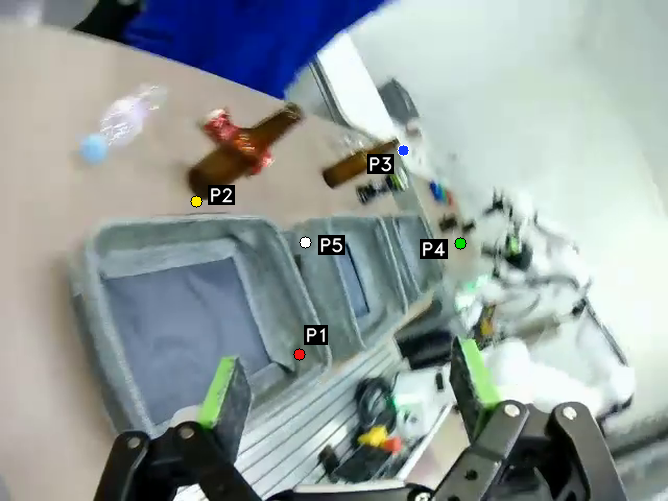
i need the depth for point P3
Around 82.7 in.
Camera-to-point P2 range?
Approximately 19.8 in.
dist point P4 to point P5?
It's about 85.7 in.
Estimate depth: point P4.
Looks like 99.7 in.
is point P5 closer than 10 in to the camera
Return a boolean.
false
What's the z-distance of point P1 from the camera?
That's 20.1 in.
